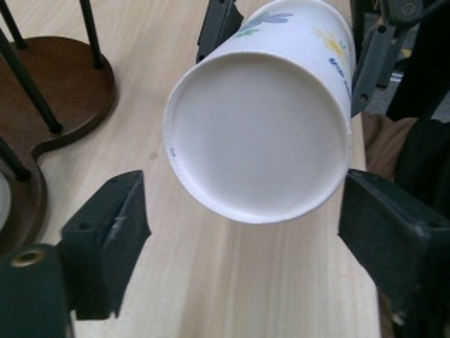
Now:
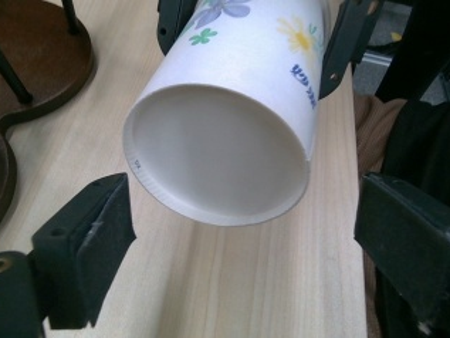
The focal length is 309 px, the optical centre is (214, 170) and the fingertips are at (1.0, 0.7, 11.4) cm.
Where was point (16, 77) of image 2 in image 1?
[48, 108]
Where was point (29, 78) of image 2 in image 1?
[58, 109]
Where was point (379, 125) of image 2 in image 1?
[389, 144]
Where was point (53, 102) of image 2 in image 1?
[80, 131]
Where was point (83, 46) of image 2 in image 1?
[106, 78]
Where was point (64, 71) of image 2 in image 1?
[90, 102]
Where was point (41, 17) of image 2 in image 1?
[70, 54]
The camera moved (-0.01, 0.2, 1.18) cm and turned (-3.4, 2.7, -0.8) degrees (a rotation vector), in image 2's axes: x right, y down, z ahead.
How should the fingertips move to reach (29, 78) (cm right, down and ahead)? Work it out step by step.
Same point in image 1: (58, 109)
Lens distortion: small
With the camera's turn undone = (58, 109) rotated by (3.4, -2.7, 0.8) degrees = (38, 85)
Disparity in x = 38 − 29 = 9 px, too small to triangulate
Depth by eye ≈ 19.2 cm
Right of the camera ≈ -11.7 cm
Down from the camera ≈ -5.8 cm
Offset = (right, down, depth) − fingertips = (-11.7, -5.8, 19.2) − (1.0, 0.7, 11.4) = (-12.7, -6.5, 7.8) cm
Between the fingers? no
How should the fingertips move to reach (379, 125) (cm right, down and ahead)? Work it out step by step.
Same point in image 1: (389, 144)
Lens distortion: small
With the camera's turn undone = (389, 144) rotated by (3.4, -2.7, 0.8) degrees = (372, 129)
Disparity in x = 372 − 379 = -7 px, too small to triangulate
Depth by eye ≈ 30.8 cm
Right of the camera ≈ 16.6 cm
Down from the camera ≈ -4.5 cm
Offset = (right, down, depth) − fingertips = (16.6, -4.5, 30.8) − (1.0, 0.7, 11.4) = (15.6, -5.2, 19.4) cm
Between the fingers? no
